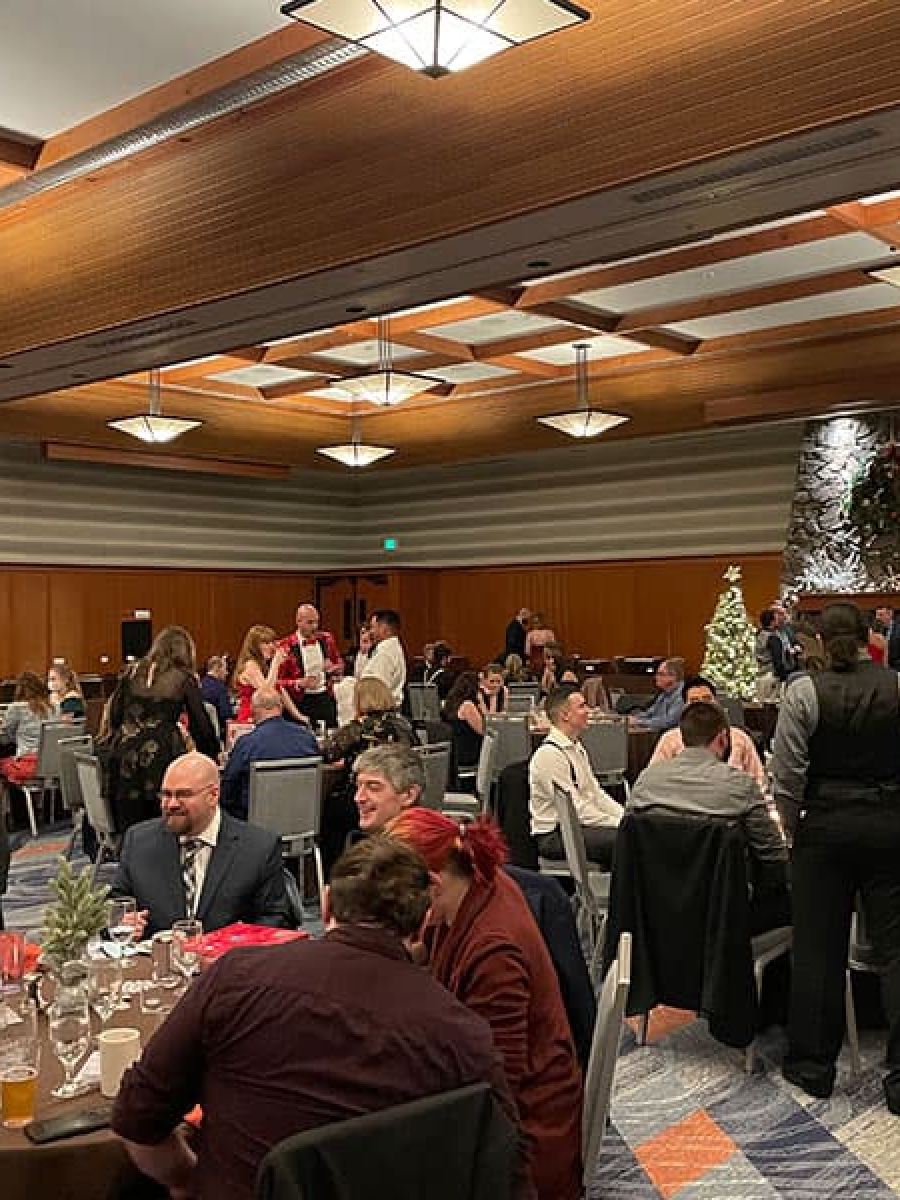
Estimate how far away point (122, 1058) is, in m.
2.61
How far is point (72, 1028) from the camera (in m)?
2.71
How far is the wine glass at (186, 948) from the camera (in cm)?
338.7
